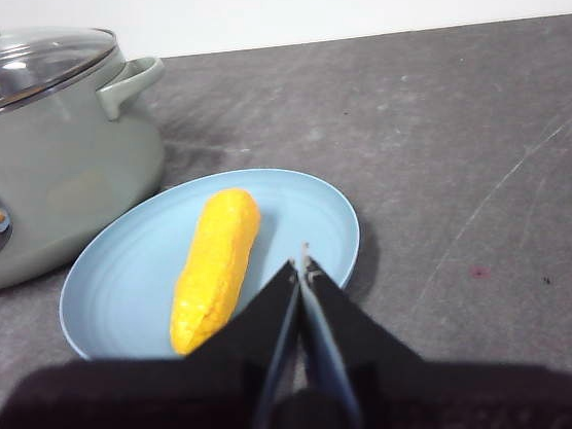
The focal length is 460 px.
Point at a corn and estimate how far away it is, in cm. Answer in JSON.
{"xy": [209, 282], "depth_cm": 27.2}
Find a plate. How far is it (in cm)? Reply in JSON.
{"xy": [115, 297], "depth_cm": 31.5}
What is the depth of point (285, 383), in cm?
10.4
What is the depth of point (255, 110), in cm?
56.6
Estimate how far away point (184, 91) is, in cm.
67.5
